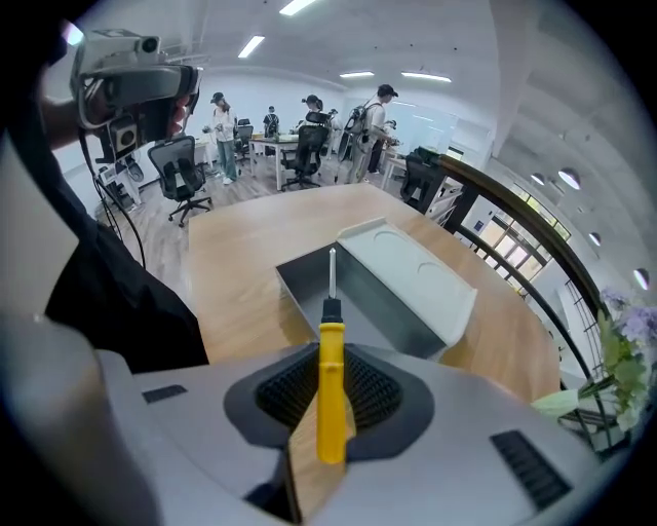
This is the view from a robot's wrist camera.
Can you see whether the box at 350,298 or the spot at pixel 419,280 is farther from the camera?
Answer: box at 350,298
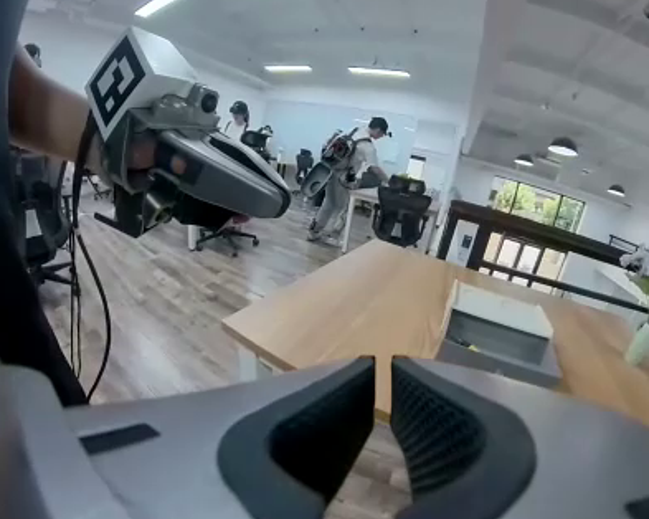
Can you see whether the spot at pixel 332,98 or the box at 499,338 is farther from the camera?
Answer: spot at pixel 332,98
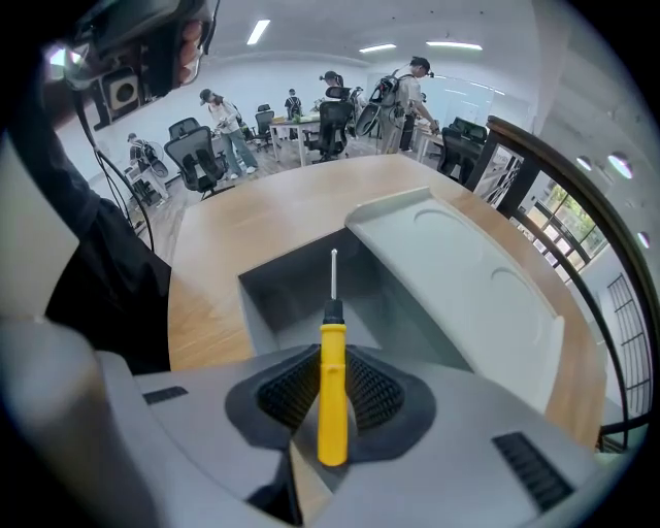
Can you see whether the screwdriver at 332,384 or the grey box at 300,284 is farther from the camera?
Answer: grey box
